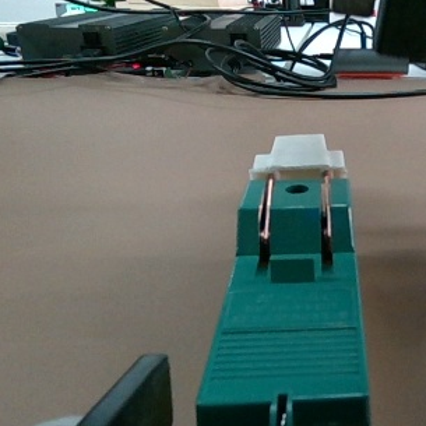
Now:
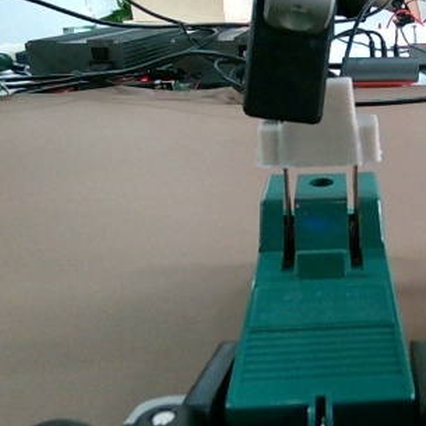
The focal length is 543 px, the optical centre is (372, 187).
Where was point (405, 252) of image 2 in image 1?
[380, 249]
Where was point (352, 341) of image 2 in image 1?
[318, 339]
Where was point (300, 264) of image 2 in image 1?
[273, 269]
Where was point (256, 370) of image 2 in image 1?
[227, 365]
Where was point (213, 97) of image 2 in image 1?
[203, 86]
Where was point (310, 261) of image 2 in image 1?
[282, 267]
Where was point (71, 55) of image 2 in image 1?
[63, 39]
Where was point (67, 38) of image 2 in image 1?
[59, 22]
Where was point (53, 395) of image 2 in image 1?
[40, 383]
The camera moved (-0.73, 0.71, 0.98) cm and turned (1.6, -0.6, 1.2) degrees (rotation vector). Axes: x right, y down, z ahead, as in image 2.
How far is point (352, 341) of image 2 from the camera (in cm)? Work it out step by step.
In image 1: (318, 339)
Lens distortion: small
Without the rotation = (318, 339) rotated by (-1.6, 0.6, -1.2) degrees = (327, 356)
Shift in x = 327 − 352 = -25 px
Pixels from centre = 327 − 372 = -45 px
Depth = (focal length × move right − pixels from centre × move ahead) ÷ shift = (543 × (-0.73) − (-45) × 0.98) ÷ (-25) = (-396.39 − (-44.1)) ÷ (-25) = -352.29 ÷ (-25) = 14.1 cm
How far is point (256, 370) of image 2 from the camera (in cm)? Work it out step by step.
In image 1: (227, 365)
Lens distortion: small
Without the rotation = (227, 365) rotated by (-1.6, 0.6, -1.2) degrees = (236, 384)
Shift in x = 236 − 256 = -20 px
Pixels from centre = 236 − 372 = -136 px
Depth = (focal length × move right − pixels from centre × move ahead) ÷ shift = (543 × (-0.73) − (-136) × 0.98) ÷ (-20) = (-396.39 − (-133.28)) ÷ (-20) = -263.11 ÷ (-20) = 13.2 cm
